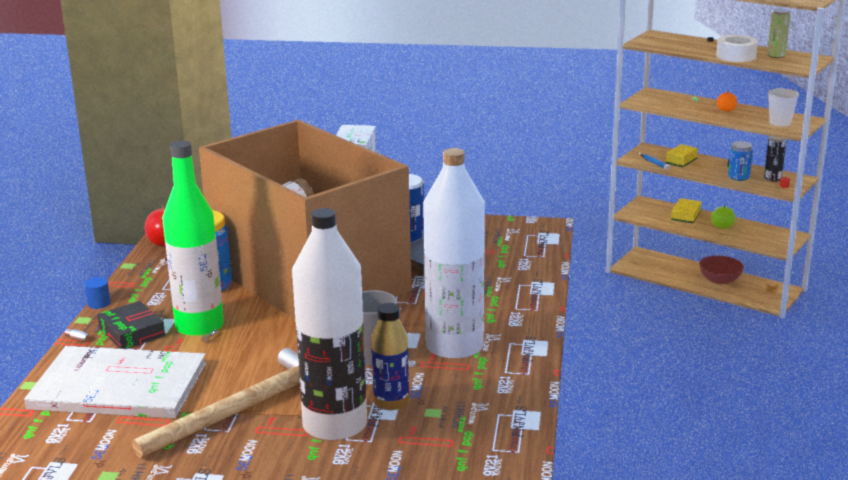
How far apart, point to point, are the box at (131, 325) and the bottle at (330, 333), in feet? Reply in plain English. Somewhere around 1.5 feet.
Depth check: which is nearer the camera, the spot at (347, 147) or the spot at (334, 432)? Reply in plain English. Should be the spot at (334, 432).
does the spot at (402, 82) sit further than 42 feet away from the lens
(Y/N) N
